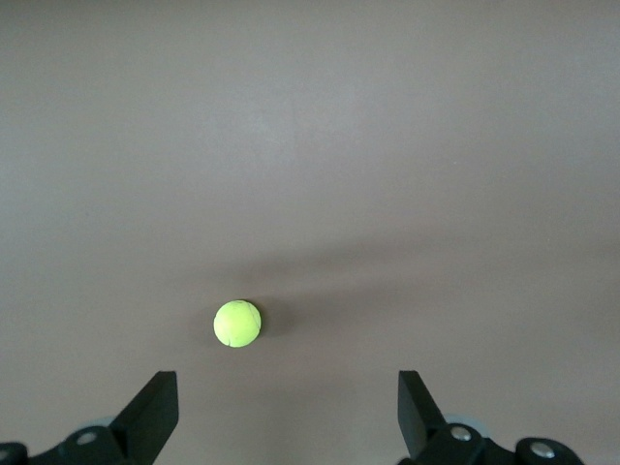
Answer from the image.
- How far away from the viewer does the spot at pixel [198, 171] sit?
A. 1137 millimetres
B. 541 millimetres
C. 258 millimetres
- B.
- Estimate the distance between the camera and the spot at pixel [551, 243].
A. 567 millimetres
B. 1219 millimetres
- A.
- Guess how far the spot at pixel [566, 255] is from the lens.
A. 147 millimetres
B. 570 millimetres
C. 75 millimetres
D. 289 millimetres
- B.
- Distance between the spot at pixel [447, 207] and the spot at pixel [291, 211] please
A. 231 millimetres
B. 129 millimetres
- A.
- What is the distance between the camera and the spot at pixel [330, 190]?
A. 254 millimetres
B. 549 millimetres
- B.
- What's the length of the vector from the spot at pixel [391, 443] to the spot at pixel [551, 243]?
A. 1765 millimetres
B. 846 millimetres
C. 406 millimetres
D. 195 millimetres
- C.
